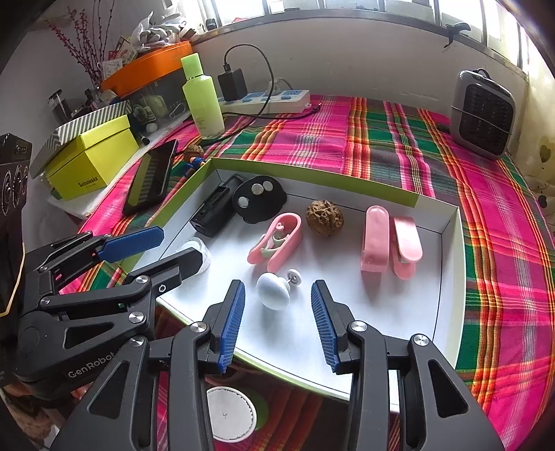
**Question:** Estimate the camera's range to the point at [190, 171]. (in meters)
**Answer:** ~0.269 m

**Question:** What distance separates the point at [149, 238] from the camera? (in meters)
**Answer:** ~0.151 m

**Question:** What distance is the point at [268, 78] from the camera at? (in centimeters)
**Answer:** ~45.7 cm

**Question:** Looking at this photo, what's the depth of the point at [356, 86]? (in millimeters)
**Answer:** ~399 mm

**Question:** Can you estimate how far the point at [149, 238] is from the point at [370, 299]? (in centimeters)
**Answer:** ~17.3 cm

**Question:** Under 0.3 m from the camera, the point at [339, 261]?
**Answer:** Yes

